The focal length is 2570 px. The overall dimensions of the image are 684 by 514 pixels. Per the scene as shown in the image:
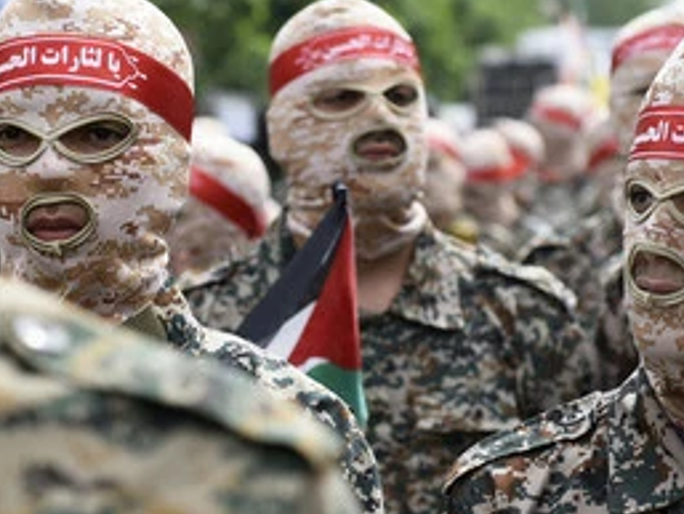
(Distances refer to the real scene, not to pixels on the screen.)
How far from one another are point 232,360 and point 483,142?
49.5 feet

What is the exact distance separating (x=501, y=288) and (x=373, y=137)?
0.80m

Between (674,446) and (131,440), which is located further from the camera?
(674,446)

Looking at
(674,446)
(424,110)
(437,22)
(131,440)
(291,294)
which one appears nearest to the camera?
(131,440)

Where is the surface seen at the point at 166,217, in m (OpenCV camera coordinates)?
(-0.42, -0.10, 6.28)

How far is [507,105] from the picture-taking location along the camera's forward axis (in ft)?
143

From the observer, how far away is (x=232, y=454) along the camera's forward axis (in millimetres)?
3194

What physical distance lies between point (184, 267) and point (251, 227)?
1.11ft

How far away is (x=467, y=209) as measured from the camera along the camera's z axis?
2088 cm

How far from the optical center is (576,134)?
2461cm

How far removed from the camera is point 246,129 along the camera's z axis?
1405 inches

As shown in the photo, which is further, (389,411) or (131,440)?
(389,411)

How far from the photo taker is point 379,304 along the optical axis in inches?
342

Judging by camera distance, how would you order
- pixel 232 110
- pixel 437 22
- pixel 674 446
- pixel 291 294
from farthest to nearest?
pixel 437 22, pixel 232 110, pixel 291 294, pixel 674 446

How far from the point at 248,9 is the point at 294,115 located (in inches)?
1580

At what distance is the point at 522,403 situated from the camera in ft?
27.8

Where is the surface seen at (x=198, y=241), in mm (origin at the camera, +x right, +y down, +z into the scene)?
(-607, -68, 10973)

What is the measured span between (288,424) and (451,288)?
540cm

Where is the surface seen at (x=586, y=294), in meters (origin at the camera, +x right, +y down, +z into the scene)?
(1.01, 0.15, 10.60)

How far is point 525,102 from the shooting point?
143 feet

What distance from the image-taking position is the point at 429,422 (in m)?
8.36

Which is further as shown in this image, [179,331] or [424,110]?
[424,110]

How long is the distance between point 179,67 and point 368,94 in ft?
8.81
